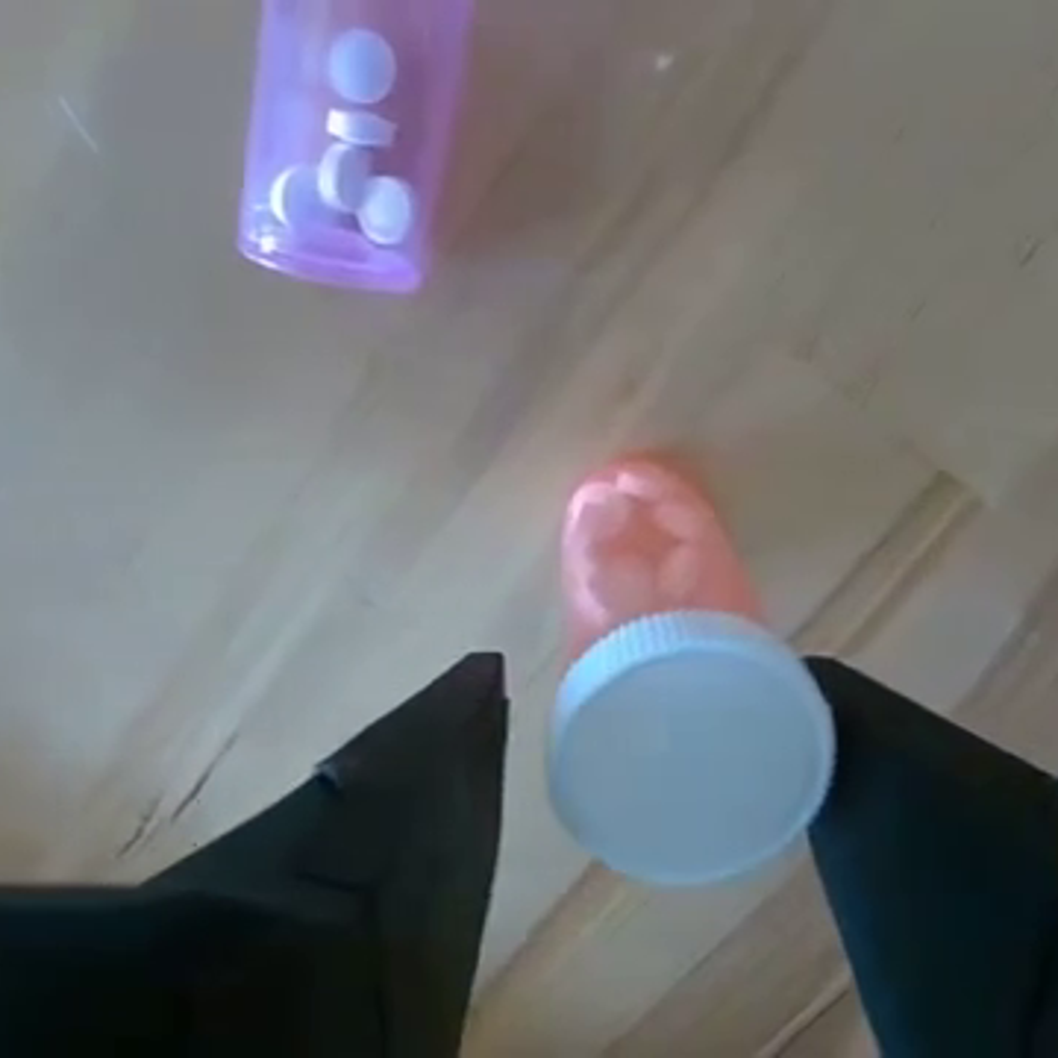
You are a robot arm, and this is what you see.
Prompt: If the photo were rotated 180 degrees, would the purple bottle at column 360, row 57 be to the left or right of the white cap at column 695, row 724?
Response: right

Prompt: Suppose the frame were flipped horizontally; would the purple bottle at column 360, row 57 then be leftward of the white cap at column 695, row 724?
Response: no

